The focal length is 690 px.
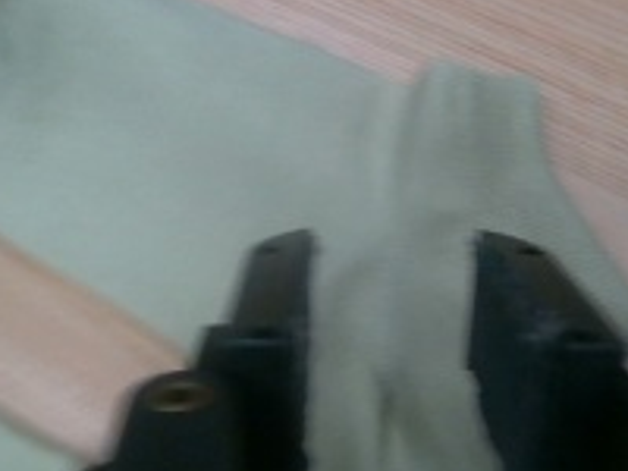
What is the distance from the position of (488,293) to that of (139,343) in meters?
0.082

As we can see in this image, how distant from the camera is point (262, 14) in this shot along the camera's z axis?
0.578 ft

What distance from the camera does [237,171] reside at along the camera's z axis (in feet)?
0.522

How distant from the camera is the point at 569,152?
152 millimetres

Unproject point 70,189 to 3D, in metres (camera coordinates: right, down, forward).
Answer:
(-0.057, -0.011, 0.162)

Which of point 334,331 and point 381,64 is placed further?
point 381,64

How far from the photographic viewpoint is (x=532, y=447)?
7.5 centimetres

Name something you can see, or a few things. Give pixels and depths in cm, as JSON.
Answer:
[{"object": "cuff", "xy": [400, 356], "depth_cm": 13.8}]

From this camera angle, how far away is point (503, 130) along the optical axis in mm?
156

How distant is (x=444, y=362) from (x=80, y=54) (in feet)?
0.393

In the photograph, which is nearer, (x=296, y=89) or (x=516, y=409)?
(x=516, y=409)

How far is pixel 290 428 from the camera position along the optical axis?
0.248ft

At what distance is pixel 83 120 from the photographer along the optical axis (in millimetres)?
170

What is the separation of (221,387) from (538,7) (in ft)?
0.446

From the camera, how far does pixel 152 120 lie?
16.7cm

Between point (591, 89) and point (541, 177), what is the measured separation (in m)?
0.026

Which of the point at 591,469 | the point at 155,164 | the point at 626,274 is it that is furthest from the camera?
the point at 155,164

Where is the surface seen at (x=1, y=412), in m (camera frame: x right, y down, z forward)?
(-0.065, 0.037, 0.143)
